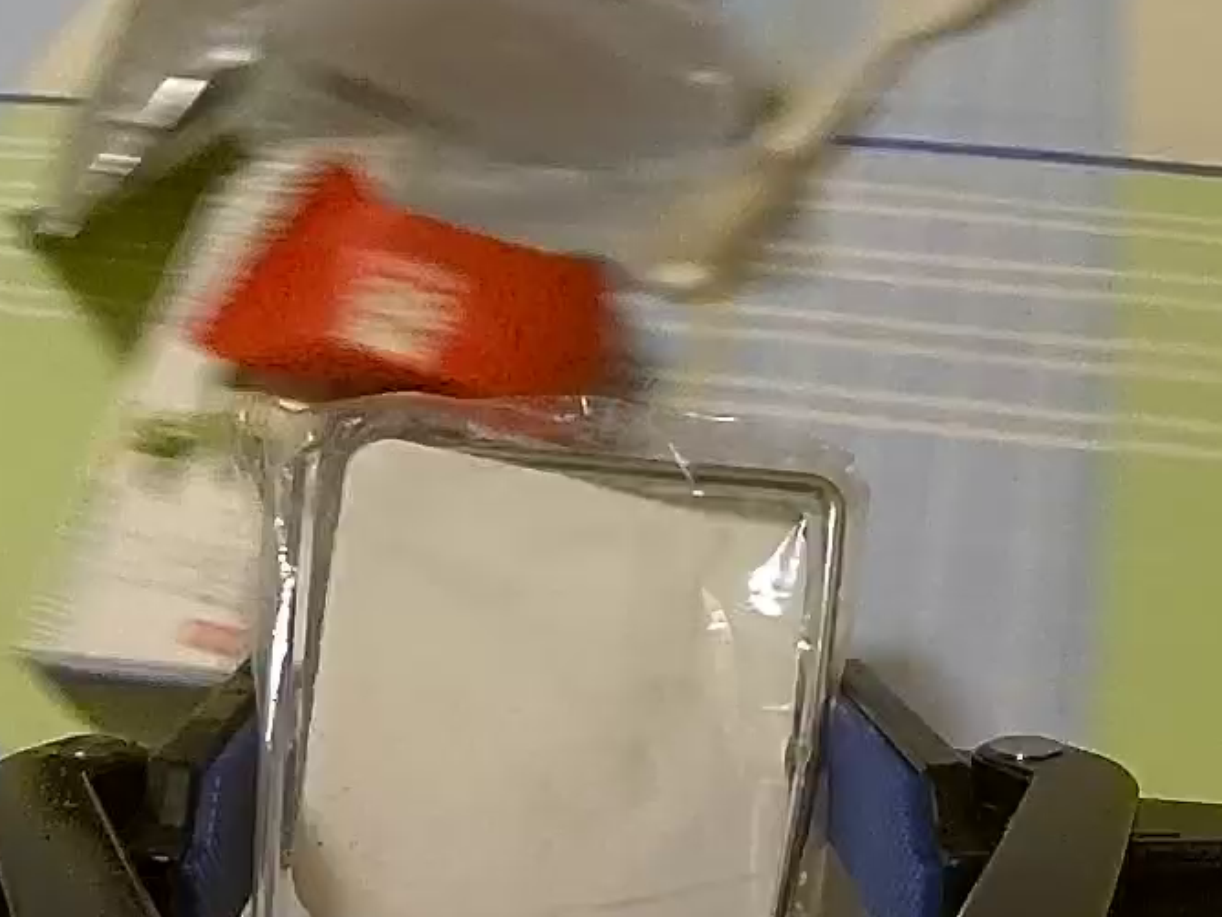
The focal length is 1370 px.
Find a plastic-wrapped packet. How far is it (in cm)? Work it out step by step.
Position in the image: (553, 641)
Opposite edges: (262, 704), (819, 738)
Apparent size = sqrt((819 - 262)^2 + (738 - 704)^2) = 558 px
True size: about 4.9 cm
Distance from the camera = focal length * true size / apparent size = 1370 * 4.9 / 558 = 12.0 cm
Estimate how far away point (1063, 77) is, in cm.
28.0
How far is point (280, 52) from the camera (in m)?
0.248
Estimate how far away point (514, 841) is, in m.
0.108
